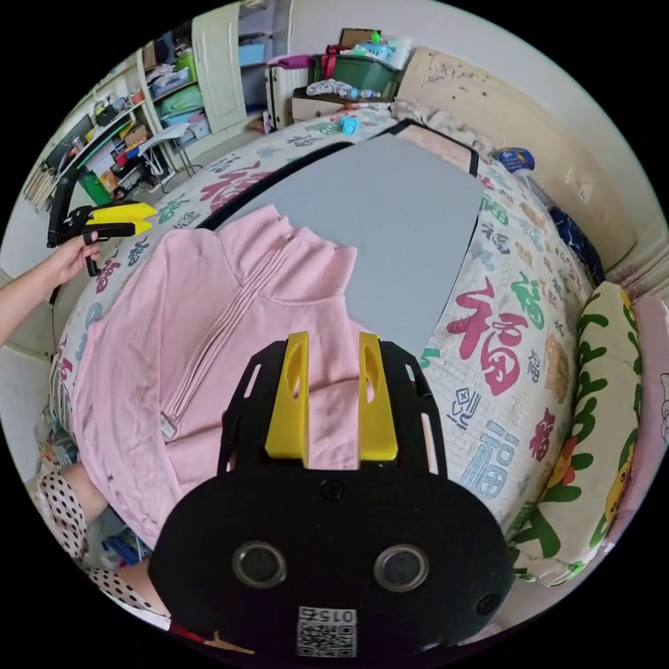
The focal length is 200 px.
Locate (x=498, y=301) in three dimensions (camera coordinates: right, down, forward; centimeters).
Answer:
(44.2, -10.8, 42.3)

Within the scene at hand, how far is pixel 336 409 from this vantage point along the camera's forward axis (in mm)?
318

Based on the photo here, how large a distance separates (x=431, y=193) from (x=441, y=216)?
0.425 ft

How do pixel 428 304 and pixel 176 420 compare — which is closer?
pixel 176 420

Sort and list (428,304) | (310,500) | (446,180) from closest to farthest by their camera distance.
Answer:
(310,500)
(428,304)
(446,180)

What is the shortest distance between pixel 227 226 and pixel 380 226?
37.9 cm

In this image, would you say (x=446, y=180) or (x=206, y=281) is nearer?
(x=206, y=281)

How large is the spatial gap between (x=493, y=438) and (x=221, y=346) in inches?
23.94

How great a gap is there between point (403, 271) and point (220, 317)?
1.280 ft

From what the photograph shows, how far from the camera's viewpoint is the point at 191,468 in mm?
263

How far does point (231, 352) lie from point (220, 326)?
57mm

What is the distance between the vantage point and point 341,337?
35.3 cm

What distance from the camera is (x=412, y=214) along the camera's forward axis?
18.26 inches

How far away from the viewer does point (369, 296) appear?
37.9 centimetres

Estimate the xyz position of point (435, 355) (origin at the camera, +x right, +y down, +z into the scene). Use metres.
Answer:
(0.199, 0.029, 0.364)

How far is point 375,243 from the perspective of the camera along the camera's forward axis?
0.417m

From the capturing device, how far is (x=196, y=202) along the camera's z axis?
0.430 m

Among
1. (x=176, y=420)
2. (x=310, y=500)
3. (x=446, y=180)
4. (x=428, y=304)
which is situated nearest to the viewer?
(x=310, y=500)

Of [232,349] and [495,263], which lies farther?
[495,263]

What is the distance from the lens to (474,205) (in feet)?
1.798

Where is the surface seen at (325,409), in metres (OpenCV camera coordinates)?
(-0.018, 0.114, 0.318)

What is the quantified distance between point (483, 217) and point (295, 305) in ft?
2.522

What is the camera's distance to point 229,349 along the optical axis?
329 millimetres
